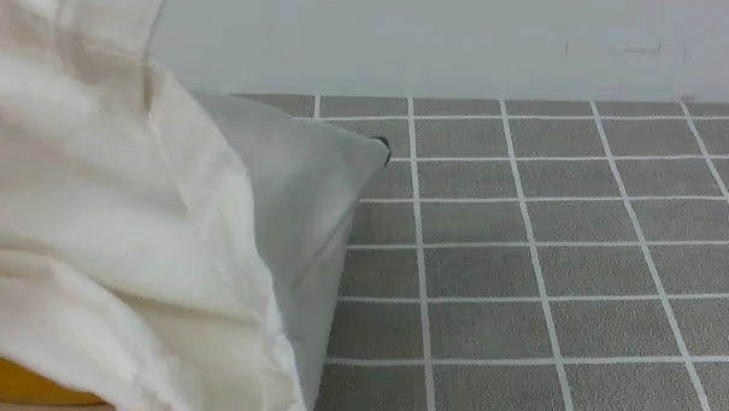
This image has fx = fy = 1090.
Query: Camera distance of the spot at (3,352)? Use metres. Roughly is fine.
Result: Looks like 0.35 m.
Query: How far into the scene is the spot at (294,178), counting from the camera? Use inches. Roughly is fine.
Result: That's 16 in.
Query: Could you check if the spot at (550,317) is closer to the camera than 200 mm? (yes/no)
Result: no
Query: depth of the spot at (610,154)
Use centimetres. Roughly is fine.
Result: It's about 57 cm away.
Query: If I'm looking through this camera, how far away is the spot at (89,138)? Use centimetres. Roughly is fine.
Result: Close to 34 cm.
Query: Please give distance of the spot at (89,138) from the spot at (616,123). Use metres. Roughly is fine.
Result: Straight line: 0.34 m.
